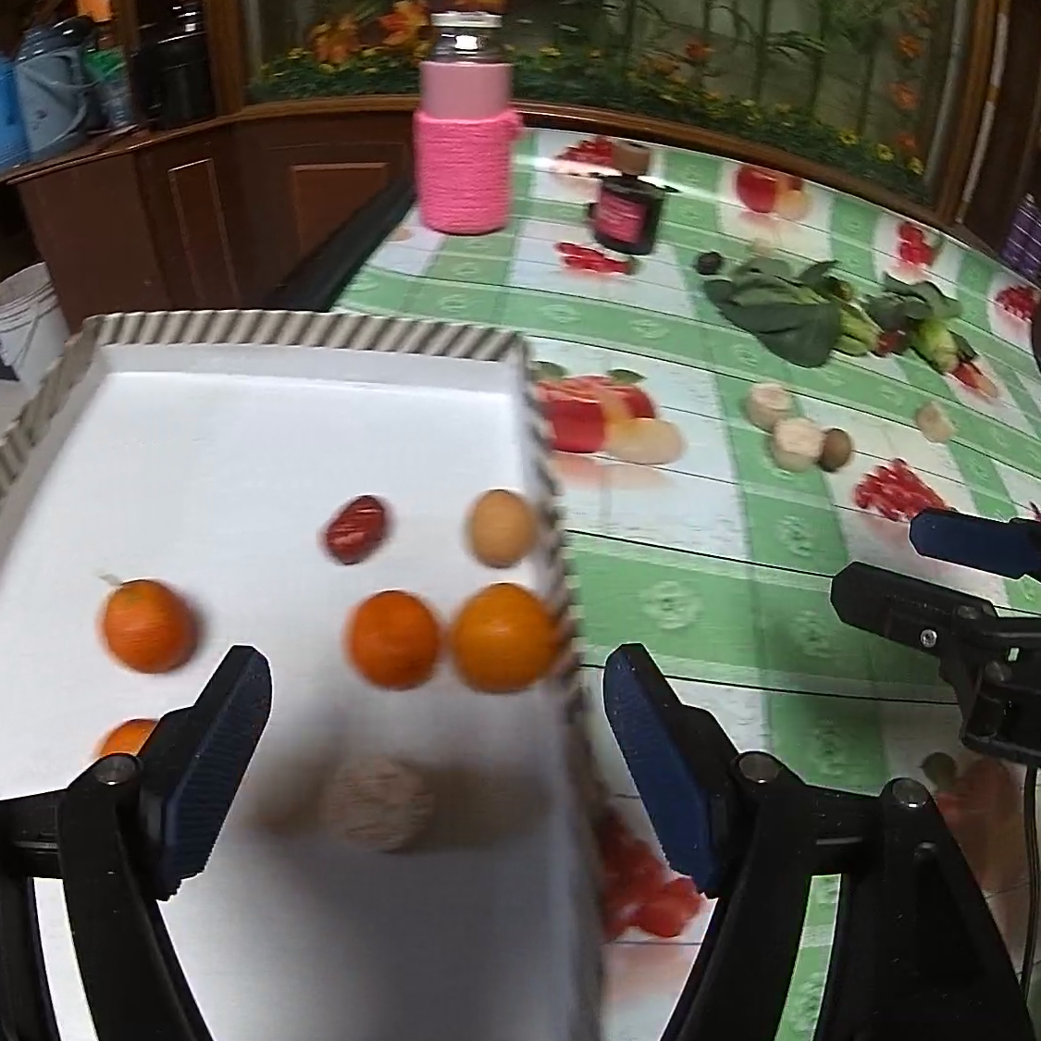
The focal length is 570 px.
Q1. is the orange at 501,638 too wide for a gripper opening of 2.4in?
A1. No.

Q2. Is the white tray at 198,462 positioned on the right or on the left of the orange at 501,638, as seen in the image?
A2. Left.

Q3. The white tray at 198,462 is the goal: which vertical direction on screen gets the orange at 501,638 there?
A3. Up.

